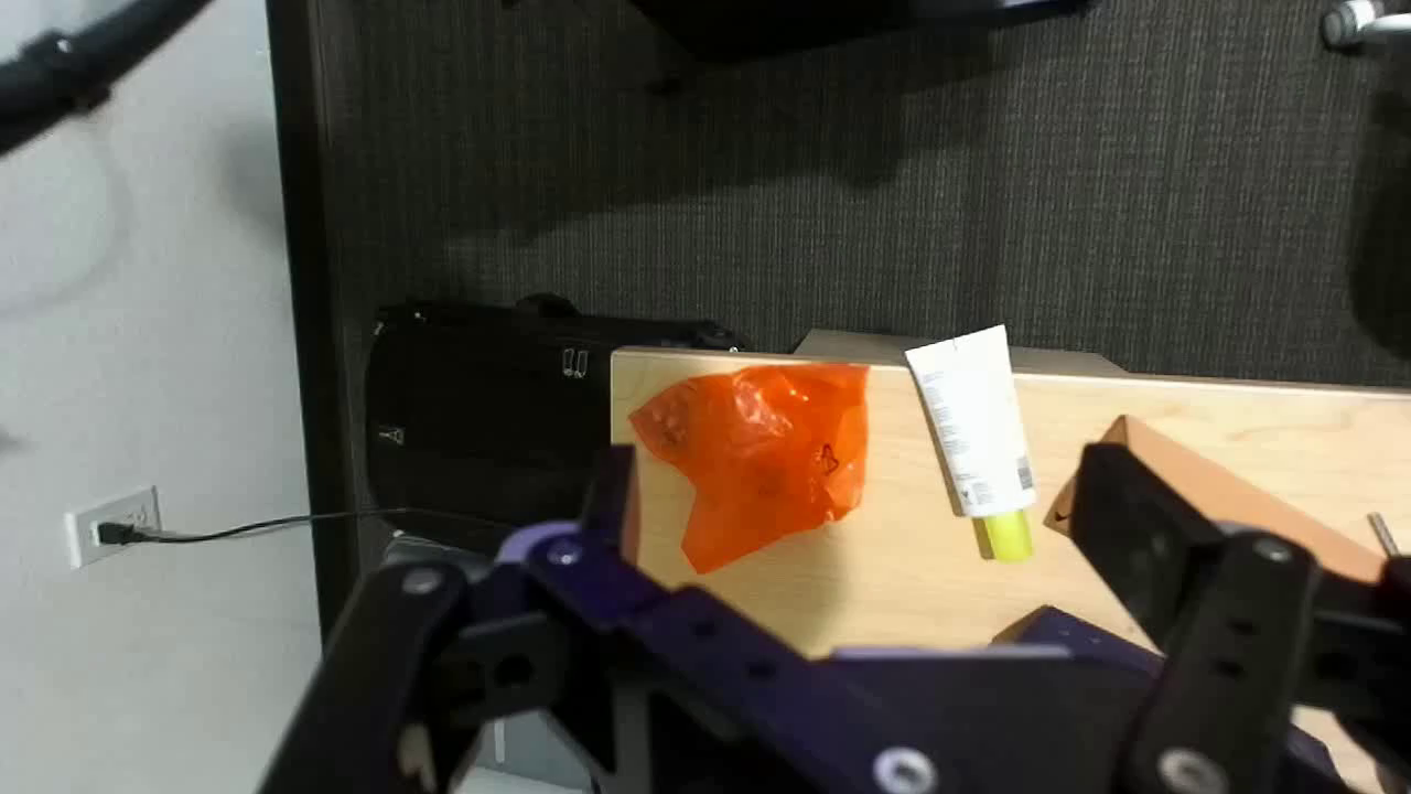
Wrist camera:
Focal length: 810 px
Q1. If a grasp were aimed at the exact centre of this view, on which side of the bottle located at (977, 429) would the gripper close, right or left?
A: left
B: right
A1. A: left

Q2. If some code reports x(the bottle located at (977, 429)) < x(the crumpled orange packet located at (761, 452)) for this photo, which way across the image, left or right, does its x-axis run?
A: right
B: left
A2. B: left

